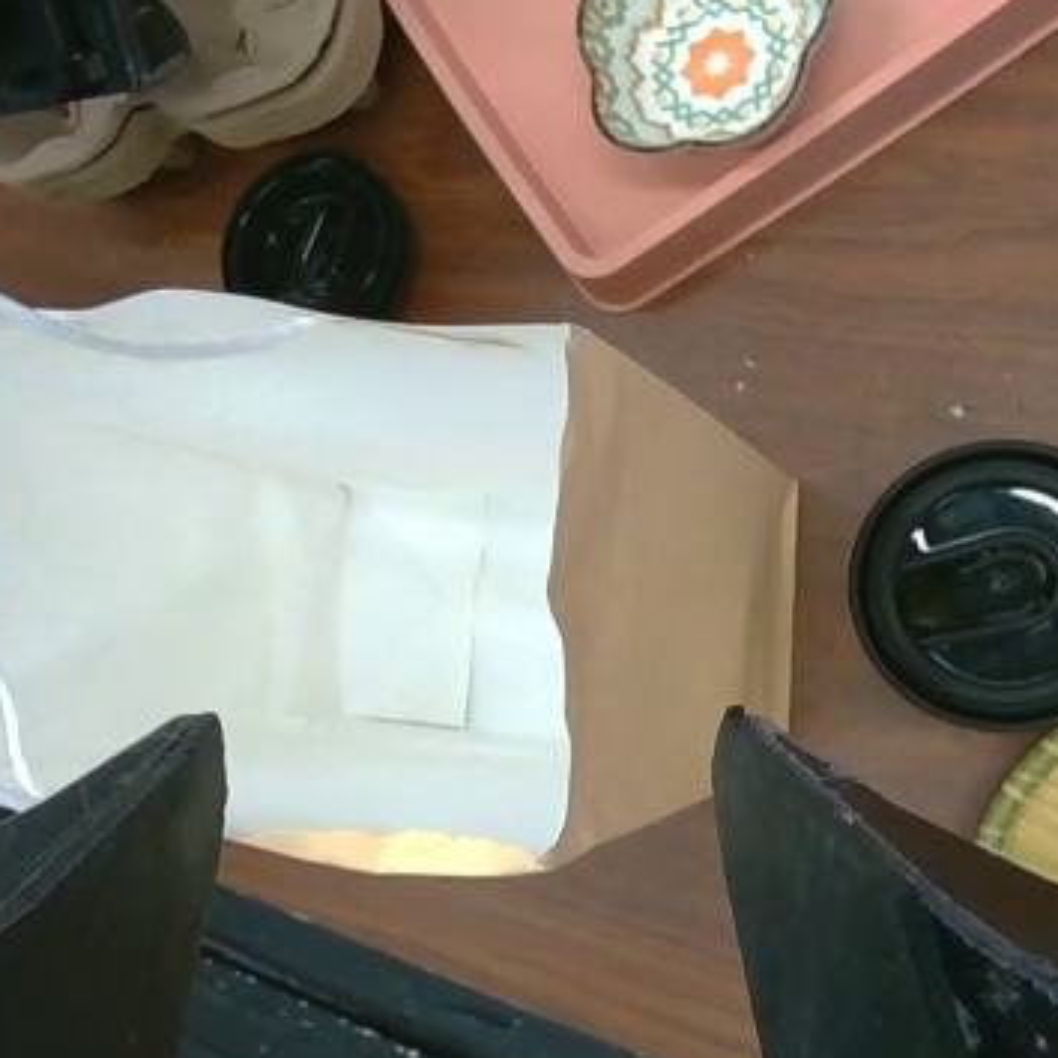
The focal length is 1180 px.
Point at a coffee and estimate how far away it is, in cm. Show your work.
Pixel: (1005, 581)
Opposite edges: (1007, 443), (1007, 727)
Span in the image = 727 - 443 = 284 px
Real span ≈ 8.6 cm
Distance = focal length · real span / span in the image = 1180 · 8.6 / 284 = 35.7 cm
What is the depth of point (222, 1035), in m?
0.577
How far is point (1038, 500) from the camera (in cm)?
34.3
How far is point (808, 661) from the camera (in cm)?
46.9
